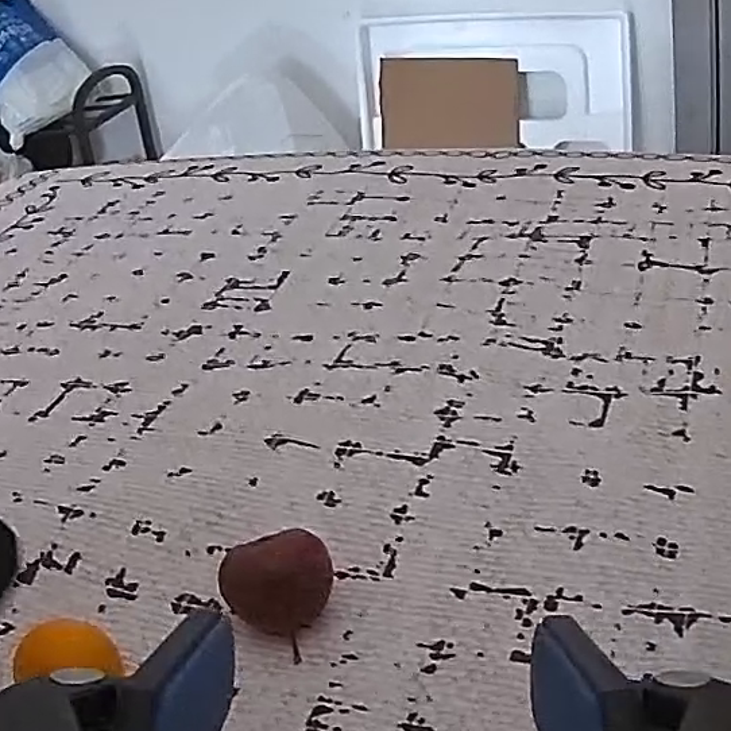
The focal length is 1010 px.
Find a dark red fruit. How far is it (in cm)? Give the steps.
Pixel: (279, 581)
Edges: (263, 537), (295, 633)
Span in pixels = √((295 - 263)² + (633 - 537)²) = 101 px
Real span ≈ 2.3 cm
Distance = focal length × real span / span in pixels = 1010 × 2.3 / 101 = 23.0 cm
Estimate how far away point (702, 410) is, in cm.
27.0
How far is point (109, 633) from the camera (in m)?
0.232
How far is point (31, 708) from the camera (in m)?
0.086
